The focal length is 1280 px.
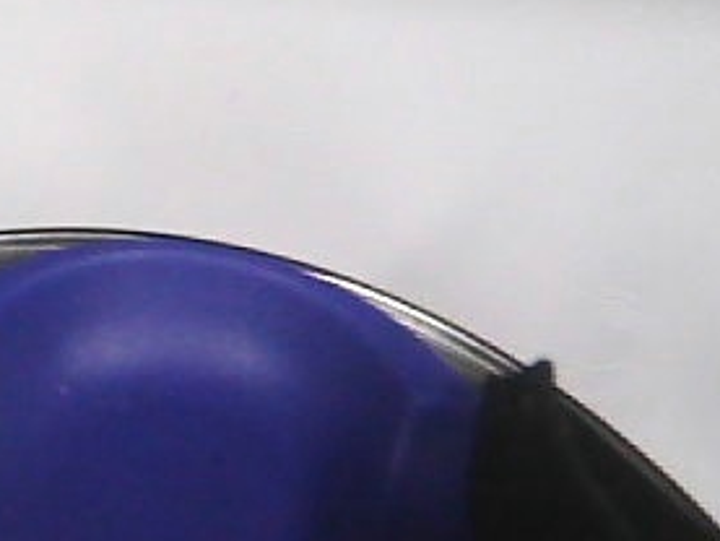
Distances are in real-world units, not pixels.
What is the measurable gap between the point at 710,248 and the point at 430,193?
0.114 m

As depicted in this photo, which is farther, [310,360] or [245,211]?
[245,211]

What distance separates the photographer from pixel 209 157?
41.1 centimetres

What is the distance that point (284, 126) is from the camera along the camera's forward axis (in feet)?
1.355

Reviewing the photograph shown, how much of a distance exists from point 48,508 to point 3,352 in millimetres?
14

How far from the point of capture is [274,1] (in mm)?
389

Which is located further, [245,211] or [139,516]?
[245,211]

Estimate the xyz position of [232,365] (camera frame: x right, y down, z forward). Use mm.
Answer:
(-12, 9, 124)

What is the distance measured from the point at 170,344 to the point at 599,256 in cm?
37.0

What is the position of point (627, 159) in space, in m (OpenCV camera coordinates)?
(0.092, -0.039, 0.460)

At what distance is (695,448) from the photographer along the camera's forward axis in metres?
0.544

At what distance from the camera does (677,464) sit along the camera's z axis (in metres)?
0.546

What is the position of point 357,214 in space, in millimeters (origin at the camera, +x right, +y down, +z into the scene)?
(-1, -19, 439)

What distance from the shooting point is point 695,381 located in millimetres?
524

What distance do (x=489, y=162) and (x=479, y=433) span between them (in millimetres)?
346

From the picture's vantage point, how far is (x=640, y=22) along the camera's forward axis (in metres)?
0.432

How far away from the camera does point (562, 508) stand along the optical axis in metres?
0.093

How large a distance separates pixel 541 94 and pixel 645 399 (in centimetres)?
14.4

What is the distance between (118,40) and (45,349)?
277 millimetres

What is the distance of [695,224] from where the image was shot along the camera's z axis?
19.05 inches
